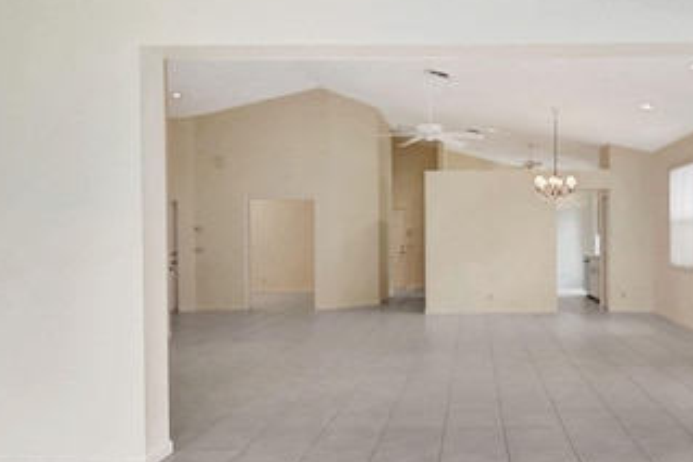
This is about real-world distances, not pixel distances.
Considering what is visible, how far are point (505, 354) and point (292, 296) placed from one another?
8.44 m

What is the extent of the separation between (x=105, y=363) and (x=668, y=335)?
6.63 metres

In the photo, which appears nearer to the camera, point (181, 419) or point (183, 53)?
point (183, 53)

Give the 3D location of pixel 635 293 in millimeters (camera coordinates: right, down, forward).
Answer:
(4850, 1062, 10497)

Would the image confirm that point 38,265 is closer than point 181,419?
Yes

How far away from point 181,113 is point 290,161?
2008 mm

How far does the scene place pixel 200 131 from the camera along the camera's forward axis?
1284cm

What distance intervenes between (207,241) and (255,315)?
195cm

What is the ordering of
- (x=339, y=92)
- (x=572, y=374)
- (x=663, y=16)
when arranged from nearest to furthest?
(x=663, y=16) < (x=572, y=374) < (x=339, y=92)

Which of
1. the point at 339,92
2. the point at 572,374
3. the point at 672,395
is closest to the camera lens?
the point at 672,395

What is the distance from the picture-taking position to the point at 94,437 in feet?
13.0

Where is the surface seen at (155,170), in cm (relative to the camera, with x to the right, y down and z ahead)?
(-104, -34, 409)

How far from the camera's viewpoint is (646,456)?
354cm

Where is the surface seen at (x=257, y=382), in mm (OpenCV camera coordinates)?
(-732, 1342, 6117)

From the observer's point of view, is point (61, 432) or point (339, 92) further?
point (339, 92)

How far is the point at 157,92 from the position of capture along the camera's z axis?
162 inches

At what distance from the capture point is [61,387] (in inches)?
157

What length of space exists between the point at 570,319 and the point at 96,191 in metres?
7.69

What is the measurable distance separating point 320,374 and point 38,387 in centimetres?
279

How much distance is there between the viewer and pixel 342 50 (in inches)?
152

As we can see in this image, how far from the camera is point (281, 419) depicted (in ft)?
15.8

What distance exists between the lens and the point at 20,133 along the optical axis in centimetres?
403

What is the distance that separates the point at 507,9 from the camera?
3570 mm
